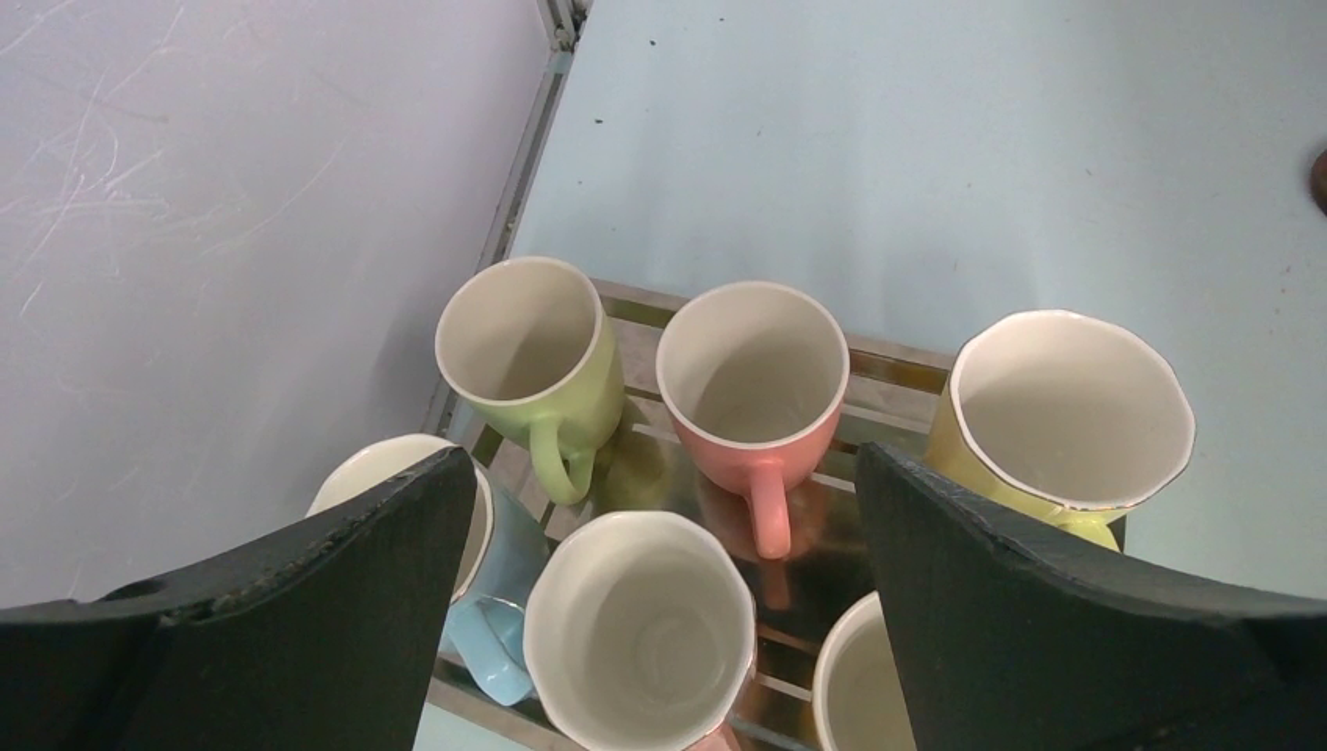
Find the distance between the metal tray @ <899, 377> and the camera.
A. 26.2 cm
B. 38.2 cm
B. 38.2 cm

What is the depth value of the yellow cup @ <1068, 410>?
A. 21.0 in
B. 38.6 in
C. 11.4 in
C. 11.4 in

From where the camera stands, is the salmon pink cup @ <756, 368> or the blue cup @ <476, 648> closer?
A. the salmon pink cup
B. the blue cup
B. the blue cup

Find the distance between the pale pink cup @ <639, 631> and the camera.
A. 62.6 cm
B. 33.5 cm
B. 33.5 cm

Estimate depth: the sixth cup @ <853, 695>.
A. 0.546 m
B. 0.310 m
B. 0.310 m

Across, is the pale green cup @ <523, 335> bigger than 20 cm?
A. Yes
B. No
B. No

